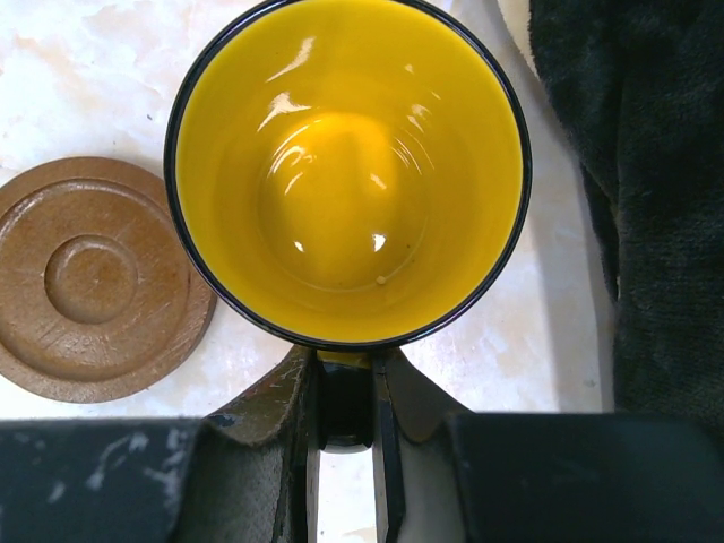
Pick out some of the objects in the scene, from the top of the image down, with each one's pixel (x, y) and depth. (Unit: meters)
1. dark green towel: [636, 87]; 0.159 m
2. brown wooden coaster: [101, 299]; 0.199 m

